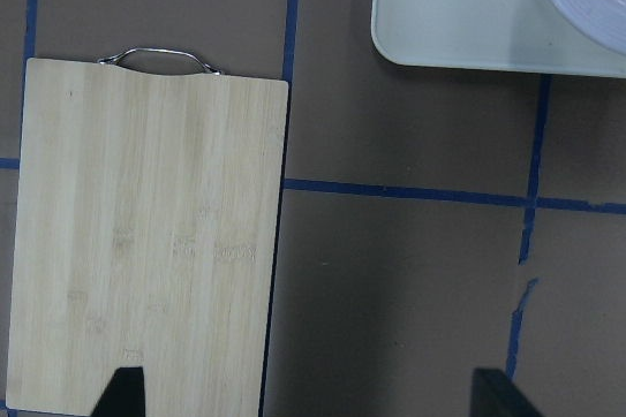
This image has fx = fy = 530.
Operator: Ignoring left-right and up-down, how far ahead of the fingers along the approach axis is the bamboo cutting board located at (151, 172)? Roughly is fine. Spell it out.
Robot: thirty-four centimetres
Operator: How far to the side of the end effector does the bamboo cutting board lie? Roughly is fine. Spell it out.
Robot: twelve centimetres to the left
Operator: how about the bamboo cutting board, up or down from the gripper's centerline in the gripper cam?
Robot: up
